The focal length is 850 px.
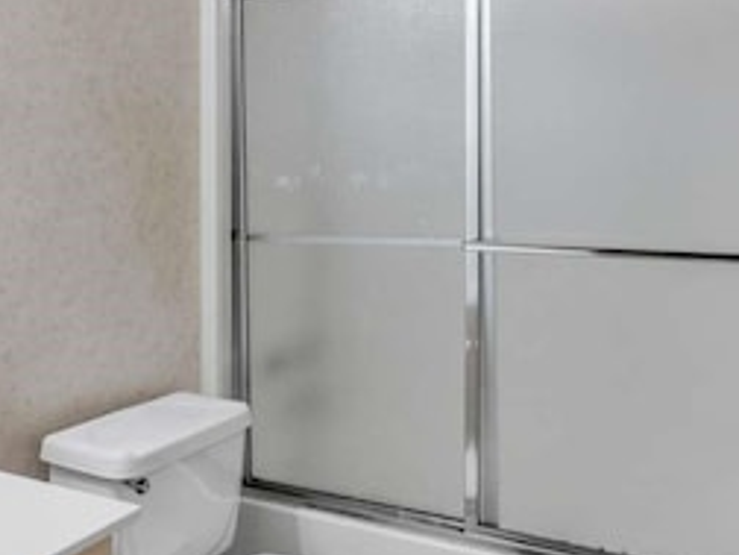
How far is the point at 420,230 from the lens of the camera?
2.08 meters

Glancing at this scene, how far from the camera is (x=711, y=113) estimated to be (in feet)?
5.86

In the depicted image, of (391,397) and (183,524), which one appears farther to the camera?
(391,397)

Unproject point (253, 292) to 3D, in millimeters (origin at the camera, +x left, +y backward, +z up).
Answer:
(326, -2294, -33)

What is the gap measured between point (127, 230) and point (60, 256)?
24 centimetres

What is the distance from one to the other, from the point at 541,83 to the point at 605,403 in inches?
28.0

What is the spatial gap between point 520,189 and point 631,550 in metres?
0.80

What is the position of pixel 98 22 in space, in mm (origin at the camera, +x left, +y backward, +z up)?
(621, -1815, 582)

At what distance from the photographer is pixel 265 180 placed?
2259mm

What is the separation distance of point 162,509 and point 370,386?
2.11 ft

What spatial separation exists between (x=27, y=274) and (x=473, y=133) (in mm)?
1041

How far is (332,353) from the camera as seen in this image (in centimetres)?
222

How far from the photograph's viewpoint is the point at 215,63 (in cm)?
221

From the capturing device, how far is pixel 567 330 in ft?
6.41

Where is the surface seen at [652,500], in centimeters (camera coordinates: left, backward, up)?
(-58, -192, -46)

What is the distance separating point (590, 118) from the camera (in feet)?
6.18

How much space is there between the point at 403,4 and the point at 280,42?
1.17 feet

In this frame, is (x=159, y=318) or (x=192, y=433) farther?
(x=159, y=318)

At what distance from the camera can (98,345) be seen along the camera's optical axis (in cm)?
188

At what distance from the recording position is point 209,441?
1849 millimetres
